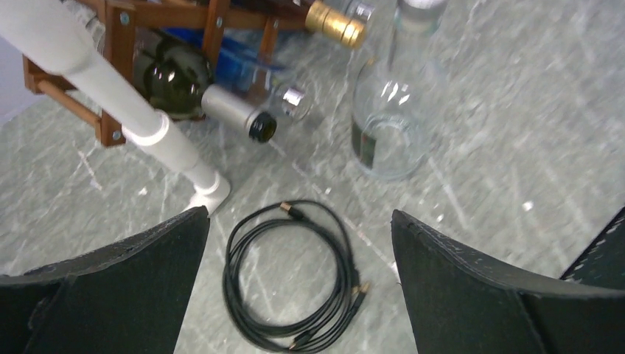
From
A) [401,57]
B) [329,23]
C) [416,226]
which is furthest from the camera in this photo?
[329,23]

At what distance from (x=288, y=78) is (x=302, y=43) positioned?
15.3 cm

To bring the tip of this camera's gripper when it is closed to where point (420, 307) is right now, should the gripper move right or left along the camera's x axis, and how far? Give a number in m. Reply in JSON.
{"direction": "right", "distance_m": 0.044}

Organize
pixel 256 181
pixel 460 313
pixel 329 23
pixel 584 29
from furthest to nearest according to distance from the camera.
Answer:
pixel 584 29
pixel 256 181
pixel 329 23
pixel 460 313

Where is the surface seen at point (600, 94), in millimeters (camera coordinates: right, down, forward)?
(388, -114, 423)

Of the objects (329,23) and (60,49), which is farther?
(329,23)

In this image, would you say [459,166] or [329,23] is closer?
[329,23]

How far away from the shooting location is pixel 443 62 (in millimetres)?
466

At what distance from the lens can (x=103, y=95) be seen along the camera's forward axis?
0.698ft

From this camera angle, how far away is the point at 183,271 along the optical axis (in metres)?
0.12

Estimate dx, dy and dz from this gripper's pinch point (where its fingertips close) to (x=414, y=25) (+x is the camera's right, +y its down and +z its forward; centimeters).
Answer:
(7.5, -12.0, 6.3)

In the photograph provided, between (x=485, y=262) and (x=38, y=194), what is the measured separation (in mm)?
584

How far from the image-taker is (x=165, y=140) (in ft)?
0.89

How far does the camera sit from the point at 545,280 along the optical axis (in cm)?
7.4

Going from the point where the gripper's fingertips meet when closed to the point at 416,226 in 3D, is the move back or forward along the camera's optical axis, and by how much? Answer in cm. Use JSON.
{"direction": "back", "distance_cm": 3.1}

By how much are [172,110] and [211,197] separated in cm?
12.4

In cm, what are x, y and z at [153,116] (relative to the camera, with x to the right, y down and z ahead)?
(-12.8, -5.1, 25.6)

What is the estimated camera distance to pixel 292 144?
446 mm

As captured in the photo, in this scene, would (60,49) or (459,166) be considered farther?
(459,166)

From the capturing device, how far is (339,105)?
18.09 inches

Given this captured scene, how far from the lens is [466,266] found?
0.271 ft

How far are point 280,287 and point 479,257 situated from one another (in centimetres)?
32.3

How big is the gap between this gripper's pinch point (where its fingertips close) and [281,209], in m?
0.26

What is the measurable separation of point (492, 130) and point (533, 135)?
0.05 meters

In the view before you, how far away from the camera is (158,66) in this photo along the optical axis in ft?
0.96

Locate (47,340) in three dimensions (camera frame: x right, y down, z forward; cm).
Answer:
(-5.2, 3.2, 6.2)

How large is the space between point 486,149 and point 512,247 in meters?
0.13
